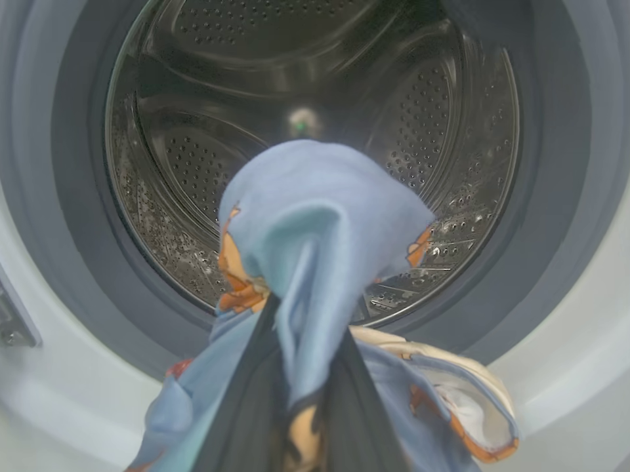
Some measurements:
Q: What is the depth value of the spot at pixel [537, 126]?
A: 199 mm.
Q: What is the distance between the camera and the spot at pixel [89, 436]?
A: 227 mm.
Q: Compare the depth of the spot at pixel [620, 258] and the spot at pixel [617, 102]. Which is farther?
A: The spot at pixel [620, 258].
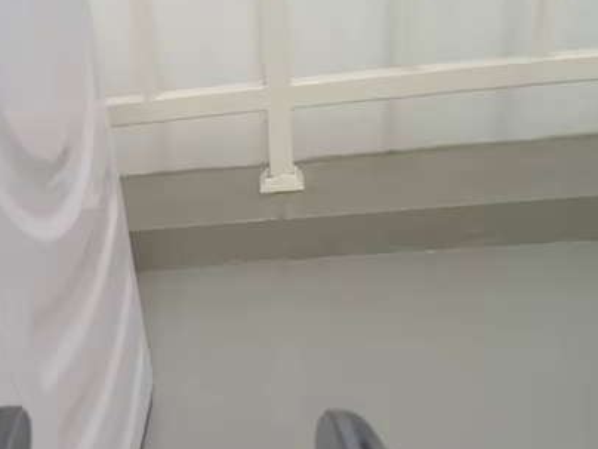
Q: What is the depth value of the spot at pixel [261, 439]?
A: 778 mm.
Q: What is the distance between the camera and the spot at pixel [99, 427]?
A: 593 mm.
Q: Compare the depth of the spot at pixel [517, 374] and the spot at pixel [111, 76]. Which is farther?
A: The spot at pixel [111, 76].
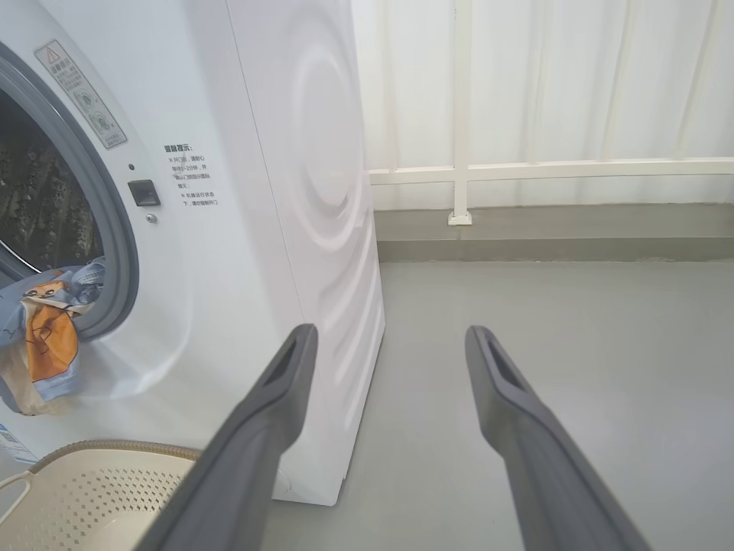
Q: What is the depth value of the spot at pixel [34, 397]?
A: 443 mm.
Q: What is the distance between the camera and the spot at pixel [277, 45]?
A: 335 mm.
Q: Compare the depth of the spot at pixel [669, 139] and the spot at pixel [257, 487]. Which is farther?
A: The spot at pixel [669, 139].
